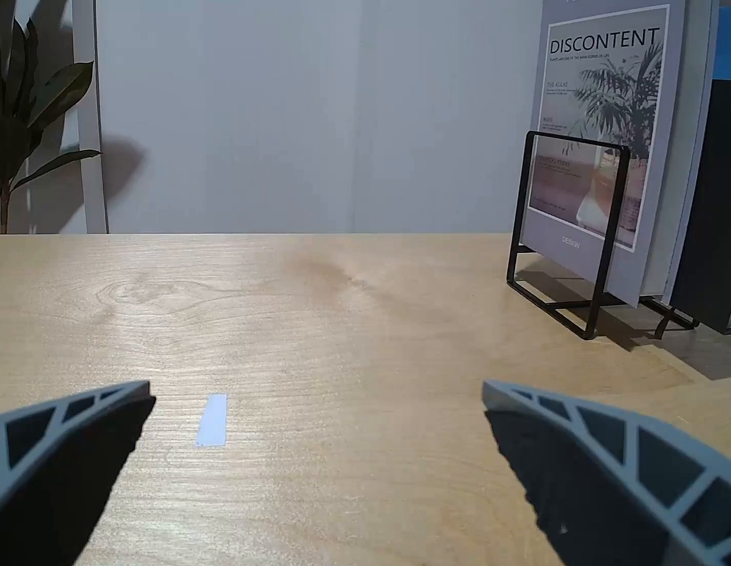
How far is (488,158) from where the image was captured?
57.99 inches

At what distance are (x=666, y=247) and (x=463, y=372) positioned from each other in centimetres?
16.4

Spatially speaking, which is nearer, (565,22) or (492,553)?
(492,553)

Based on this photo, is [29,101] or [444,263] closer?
[444,263]

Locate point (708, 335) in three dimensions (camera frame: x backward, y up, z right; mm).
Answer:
(-383, -44, 273)

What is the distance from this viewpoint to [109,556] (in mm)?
172

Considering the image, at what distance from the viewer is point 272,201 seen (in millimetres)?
1563

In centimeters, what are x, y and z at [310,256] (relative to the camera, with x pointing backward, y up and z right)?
(-51.7, 2.7, -5.6)

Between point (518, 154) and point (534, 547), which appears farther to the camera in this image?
point (518, 154)

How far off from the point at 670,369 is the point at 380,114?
1.176m

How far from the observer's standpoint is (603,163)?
0.357 meters

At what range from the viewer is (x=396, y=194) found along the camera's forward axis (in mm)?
1460

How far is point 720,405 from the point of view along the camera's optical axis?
0.291 metres

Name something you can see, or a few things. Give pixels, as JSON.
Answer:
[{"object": "black wire rack", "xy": [570, 234]}]

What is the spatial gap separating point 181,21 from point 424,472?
148.9 centimetres

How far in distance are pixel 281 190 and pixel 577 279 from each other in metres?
1.198

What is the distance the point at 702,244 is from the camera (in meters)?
0.353

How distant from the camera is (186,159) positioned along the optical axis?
1.463 m
